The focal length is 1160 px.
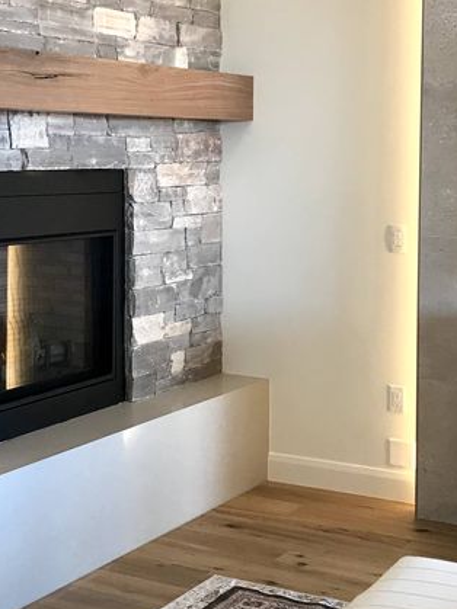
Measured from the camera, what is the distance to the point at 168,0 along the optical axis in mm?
4244

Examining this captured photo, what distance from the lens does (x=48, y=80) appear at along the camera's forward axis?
3433mm

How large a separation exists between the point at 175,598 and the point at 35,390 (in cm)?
87

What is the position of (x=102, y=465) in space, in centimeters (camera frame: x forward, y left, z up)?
(371, 40, -52)

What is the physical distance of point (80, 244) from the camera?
13.2 ft

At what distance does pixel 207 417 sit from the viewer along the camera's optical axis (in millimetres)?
4267

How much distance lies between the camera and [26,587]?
338cm

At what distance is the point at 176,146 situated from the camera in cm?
436

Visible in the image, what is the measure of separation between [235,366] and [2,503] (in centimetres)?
165

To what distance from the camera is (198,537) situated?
4008mm

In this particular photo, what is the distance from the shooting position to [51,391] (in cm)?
388

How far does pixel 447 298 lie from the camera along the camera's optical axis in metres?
4.05

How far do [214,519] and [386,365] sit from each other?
866mm

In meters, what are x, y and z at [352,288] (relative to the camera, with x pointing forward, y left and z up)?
(4.42, -0.47, 0.06)

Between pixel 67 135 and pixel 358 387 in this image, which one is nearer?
pixel 67 135

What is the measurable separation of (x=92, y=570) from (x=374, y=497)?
1268 millimetres

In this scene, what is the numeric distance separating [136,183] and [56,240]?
0.45m

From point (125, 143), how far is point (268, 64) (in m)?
0.79

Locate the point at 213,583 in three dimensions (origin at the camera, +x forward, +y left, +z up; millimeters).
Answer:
(3538, 48, -850)

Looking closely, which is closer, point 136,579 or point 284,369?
point 136,579
